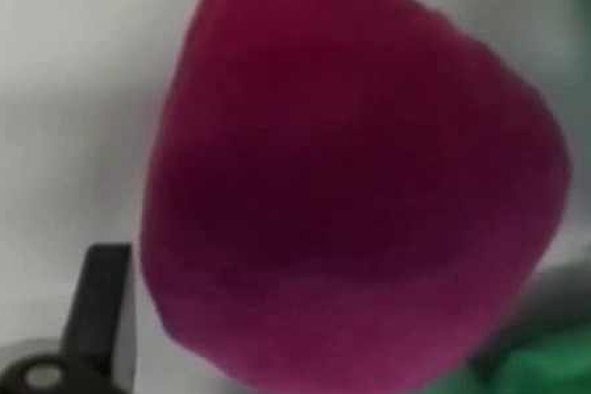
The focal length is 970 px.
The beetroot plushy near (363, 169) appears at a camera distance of 12.3 cm.
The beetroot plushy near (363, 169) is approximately 5.6 cm in width.
